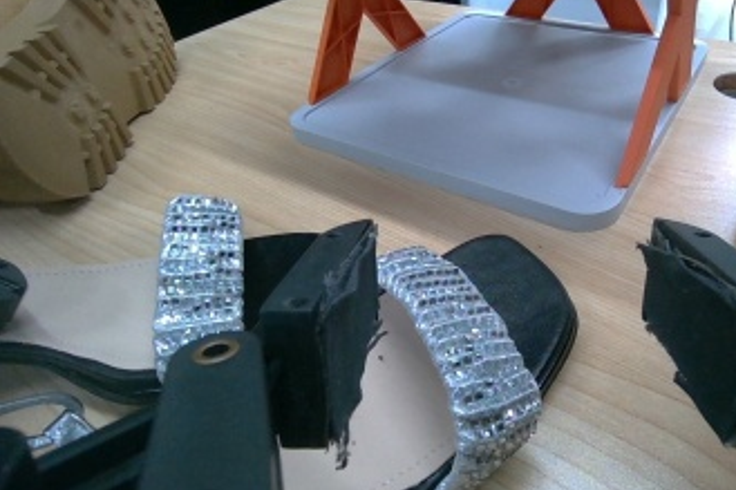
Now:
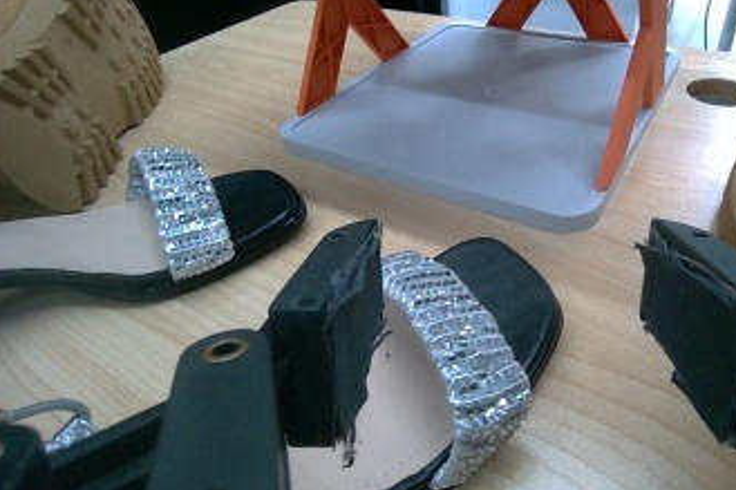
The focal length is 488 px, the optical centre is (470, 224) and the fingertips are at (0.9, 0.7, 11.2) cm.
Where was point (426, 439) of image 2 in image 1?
[427, 448]
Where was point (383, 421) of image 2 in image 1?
[382, 427]
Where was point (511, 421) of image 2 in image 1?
[519, 434]
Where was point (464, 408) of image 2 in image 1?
[468, 419]
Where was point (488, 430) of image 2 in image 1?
[494, 443]
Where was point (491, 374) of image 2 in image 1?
[498, 383]
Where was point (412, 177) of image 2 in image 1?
[424, 170]
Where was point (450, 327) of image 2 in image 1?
[456, 330]
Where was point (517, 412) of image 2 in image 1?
[526, 424]
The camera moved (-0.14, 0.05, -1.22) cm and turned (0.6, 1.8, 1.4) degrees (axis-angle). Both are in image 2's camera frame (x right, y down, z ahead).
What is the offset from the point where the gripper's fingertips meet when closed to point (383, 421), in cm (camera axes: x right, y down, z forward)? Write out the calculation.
Match in image 1: (382, 427)
Lens distortion: small
Without the rotation = (382, 427) rotated by (-0.6, -1.8, -1.4) degrees = (371, 437)
Disparity in y = 437 - 421 = 16 px
Pixels from centre = 437 - 224 = 213 px
Depth = (focal length * move down - pixels from centre * move ahead) / disparity = (488 * 0.05 - 213 * (-1.22)) / 16 = (24.4 - (-259.86)) / 16 = 284.26 / 16 = 17.8 cm
Right of the camera = (x - centre x) * depth / focal length = (383 - 470) * 17.8 / 488 = -3.2 cm
Down from the camera = (y - centre y) * depth / focal length = (421 - 224) * 17.8 / 488 = 7.2 cm
Offset = (right, down, depth) - fingertips = (-3.2, 7.2, 17.8) - (0.9, 0.7, 11.2) = (-4.1, 6.5, 6.6) cm
If I closed now, would that point be between the fingertips? no
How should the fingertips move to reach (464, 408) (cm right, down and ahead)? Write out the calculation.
Match in image 1: (468, 419)
Lens distortion: small
Without the rotation = (468, 419) rotated by (-0.6, -1.8, -1.4) degrees = (457, 425)
Disparity in y = 425 - 408 = 17 px
Pixels from centre = 425 - 224 = 201 px
Depth = (focal length * move down - pixels from centre * move ahead) / disparity = (488 * 0.05 - 201 * (-1.22)) / 17 = (24.4 - (-245.22)) / 17 = 269.62 / 17 = 15.9 cm
Right of the camera = (x - centre x) * depth / focal length = (464 - 470) * 15.9 / 488 = -0.2 cm
Down from the camera = (y - centre y) * depth / focal length = (408 - 224) * 15.9 / 488 = 6.0 cm
Offset = (right, down, depth) - fingertips = (-0.2, 6.0, 15.9) - (0.9, 0.7, 11.2) = (-1.1, 5.3, 4.7) cm
If I closed now, would that point be between the fingertips? no
